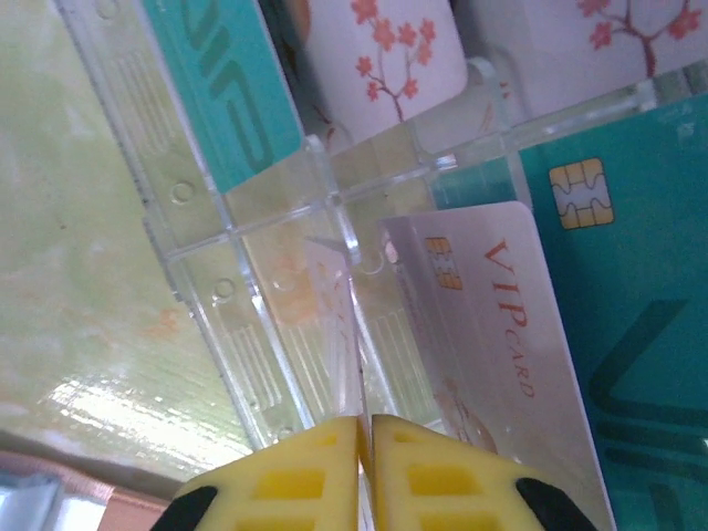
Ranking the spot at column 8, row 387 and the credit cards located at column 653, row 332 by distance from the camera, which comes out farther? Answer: the spot at column 8, row 387
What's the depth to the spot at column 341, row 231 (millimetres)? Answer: 158 mm
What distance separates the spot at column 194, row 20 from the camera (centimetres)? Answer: 9.7 cm
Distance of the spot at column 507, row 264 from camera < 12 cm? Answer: yep
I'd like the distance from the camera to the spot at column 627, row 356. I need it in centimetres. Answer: 7.6 cm
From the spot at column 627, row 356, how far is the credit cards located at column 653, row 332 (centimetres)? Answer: 0.7 cm
